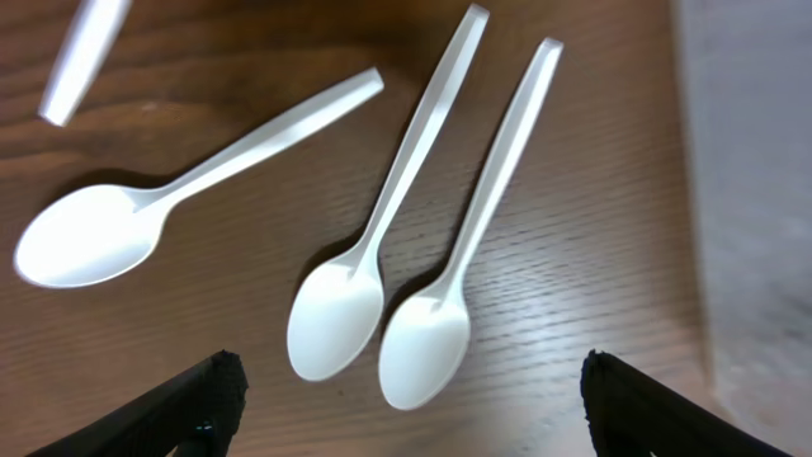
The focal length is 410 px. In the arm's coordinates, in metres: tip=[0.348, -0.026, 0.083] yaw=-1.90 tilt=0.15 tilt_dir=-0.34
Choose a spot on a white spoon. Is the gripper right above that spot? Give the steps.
White spoon: at (339, 297)
Where the gripper would land: (406, 242)
Offset right in the picture ≈ -0.029 m
Offset up in the picture ≈ -0.023 m
Picture right, in the arm's axes = (cos(yaw), sin(yaw)) = (cos(-1.90), sin(-1.90)) = (-0.323, -0.946)
Picture up, in the arm's axes = (-sin(yaw), cos(yaw)) = (0.946, -0.323)
Move = offset right × picture right + offset up × picture up = -0.029 × (-0.323, -0.946) + (-0.023) × (0.946, -0.323) = (-0.012, 0.035) m
Goal = tip + move = (0.348, -0.026) + (-0.012, 0.035) = (0.336, 0.009) m
Distance to move = √((-0.012)² + 0.035²) = 0.037 m
Lined up (within 0.02 m)? 0.037 ≥ 0.02, so no
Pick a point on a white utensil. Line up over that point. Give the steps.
White utensil: at (83, 52)
Where the gripper would land: (406, 242)
Offset right in the picture ≈ -0.125 m
Offset up in the picture ≈ 0.077 m
Picture right, in the arm's axes = (cos(yaw), sin(yaw)) = (cos(-1.90), sin(-1.90)) = (-0.323, -0.946)
Picture up, in the arm's axes = (-sin(yaw), cos(yaw)) = (0.946, -0.323)
Move = offset right × picture right + offset up × picture up = -0.125 × (-0.323, -0.946) + 0.077 × (0.946, -0.323) = (0.113, 0.093) m
Goal = tip + move = (0.348, -0.026) + (0.113, 0.093) = (0.461, 0.067) m
Distance to move = √(0.113² + 0.093²) = 0.146 m
Lined up to begin with (within 0.02 m)? 0.146 ≥ 0.02, so no
